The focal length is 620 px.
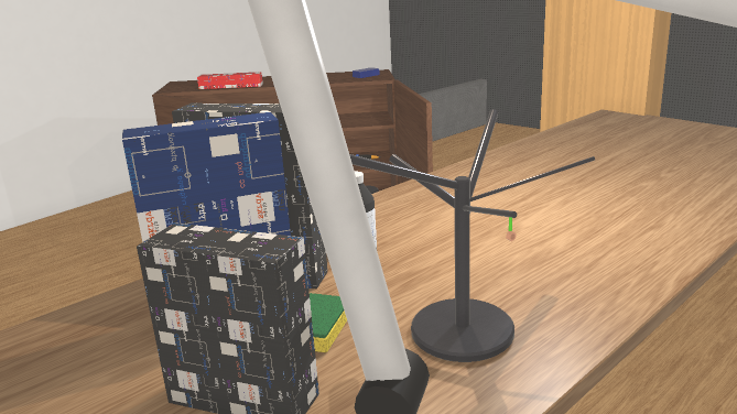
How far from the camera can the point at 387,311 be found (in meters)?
0.538

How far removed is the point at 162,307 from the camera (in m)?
0.695

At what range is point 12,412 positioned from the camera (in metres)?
0.756

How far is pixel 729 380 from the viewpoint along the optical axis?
1.689 metres

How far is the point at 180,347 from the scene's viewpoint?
70.9cm

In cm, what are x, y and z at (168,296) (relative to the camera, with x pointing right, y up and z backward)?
(-21.7, -9.7, -68.6)

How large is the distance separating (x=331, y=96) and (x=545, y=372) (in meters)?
0.466

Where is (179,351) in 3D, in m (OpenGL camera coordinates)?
(-0.213, -0.163, -0.712)

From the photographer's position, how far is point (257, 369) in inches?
26.68

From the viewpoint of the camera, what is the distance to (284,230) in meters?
0.891

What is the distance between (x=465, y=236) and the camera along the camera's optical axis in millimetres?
783

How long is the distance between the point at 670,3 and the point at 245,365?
0.536 meters

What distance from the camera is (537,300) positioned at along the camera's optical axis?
0.913 m

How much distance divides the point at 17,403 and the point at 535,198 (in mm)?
964

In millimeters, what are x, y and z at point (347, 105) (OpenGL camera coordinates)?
(-75, 371, -2246)
